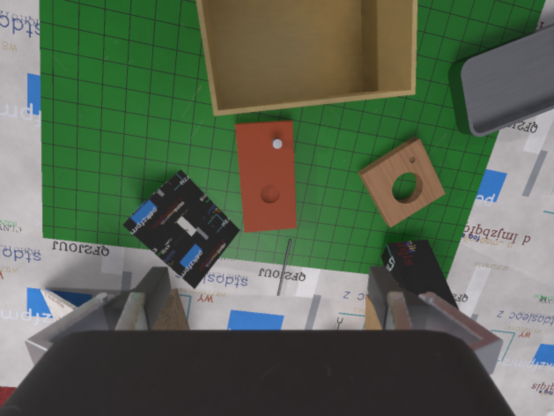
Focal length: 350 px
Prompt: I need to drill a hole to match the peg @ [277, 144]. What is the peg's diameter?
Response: Approx. 0.9 cm.

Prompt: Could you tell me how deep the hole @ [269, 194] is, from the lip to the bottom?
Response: Approx. 0.4 cm.

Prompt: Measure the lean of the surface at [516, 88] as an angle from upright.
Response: Approx. 90 deg.

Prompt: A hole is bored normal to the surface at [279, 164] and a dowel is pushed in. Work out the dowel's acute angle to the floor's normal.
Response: Approx. 0 deg.

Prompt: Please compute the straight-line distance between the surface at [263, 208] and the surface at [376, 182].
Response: Approx. 11.8 cm.

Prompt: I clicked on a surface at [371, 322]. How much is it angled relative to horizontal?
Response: Approx. 90 deg.

